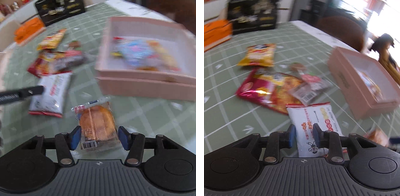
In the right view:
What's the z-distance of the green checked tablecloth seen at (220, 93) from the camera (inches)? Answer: 7.1 in
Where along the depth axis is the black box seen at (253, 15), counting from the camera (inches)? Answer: 13.3 in
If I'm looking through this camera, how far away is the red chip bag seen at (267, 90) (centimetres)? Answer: 19.8 cm
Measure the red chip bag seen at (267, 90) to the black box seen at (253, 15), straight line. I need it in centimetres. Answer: 37.9 cm
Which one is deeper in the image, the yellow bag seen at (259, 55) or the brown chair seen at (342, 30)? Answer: The brown chair
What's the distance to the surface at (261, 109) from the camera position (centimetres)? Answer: 18.8 cm
